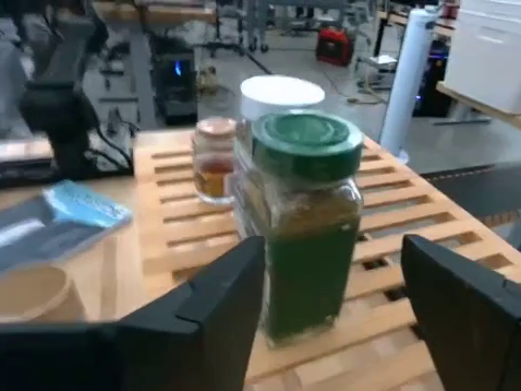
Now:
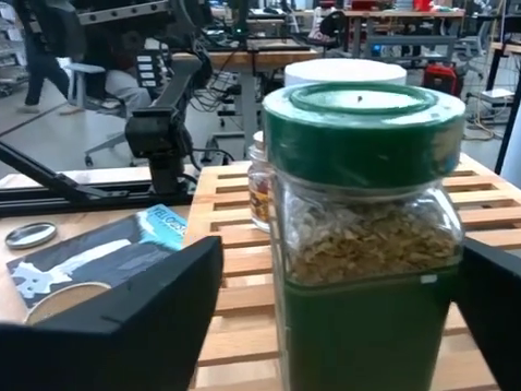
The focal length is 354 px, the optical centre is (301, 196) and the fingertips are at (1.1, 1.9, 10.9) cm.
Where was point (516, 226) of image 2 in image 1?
[392, 187]
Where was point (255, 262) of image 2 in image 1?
[214, 228]
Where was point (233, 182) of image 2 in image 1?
[169, 161]
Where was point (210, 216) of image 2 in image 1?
[157, 195]
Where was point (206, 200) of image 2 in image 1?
[148, 180]
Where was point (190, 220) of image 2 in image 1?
[136, 199]
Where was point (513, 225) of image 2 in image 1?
[391, 186]
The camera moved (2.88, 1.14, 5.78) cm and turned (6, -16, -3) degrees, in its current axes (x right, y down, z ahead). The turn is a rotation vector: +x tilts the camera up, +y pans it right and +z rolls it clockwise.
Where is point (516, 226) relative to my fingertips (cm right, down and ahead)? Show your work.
Same point in image 1: (392, 187)
Lens distortion: small
Without the rotation = (392, 187) rotated by (-6, 16, 3) degrees = (509, 234)
Disparity in y = 234 - 226 = 8 px, too small to triangulate
Depth ~ 23.2 cm
Right of the camera = (x - centre x) * depth / focal length = (516 - 301) * 23.2 / 354 = 14.1 cm
Down from the camera = (y - centre y) * depth / focal length = (226 - 196) * 23.2 / 354 = 2.0 cm
Offset = (right, down, depth) - fingertips = (14.1, 2.0, 23.2) - (1.1, 1.9, 10.9) = (13.0, 0.1, 12.3) cm
Between the fingers? no
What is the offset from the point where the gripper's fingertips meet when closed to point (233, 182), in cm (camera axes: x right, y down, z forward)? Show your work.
Same point in image 1: (169, 161)
Lens distortion: small
Without the rotation = (169, 161) rotated by (-6, 16, 3) degrees = (275, 195)
Disparity in x = 275 - 233 = 42 px
Pixels from centre = 275 - 301 = -26 px
Depth = (focal length * move right - pixels from centre * move ahead) / disparity = (354 * 2.88 - (-26) * 5.78) / 42 = (1019.52 - (-150.28)) / 42 = 1169.8 / 42 = 27.9 cm
Right of the camera = (x - centre x) * depth / focal length = (233 - 301) * 27.9 / 354 = -5.4 cm
Down from the camera = (y - centre y) * depth / focal length = (182 - 196) * 27.9 / 354 = -1.1 cm
Offset = (right, down, depth) - fingertips = (-5.4, -1.1, 27.9) - (1.1, 1.9, 10.9) = (-6.5, -3.0, 17.0) cm
Between the fingers? no
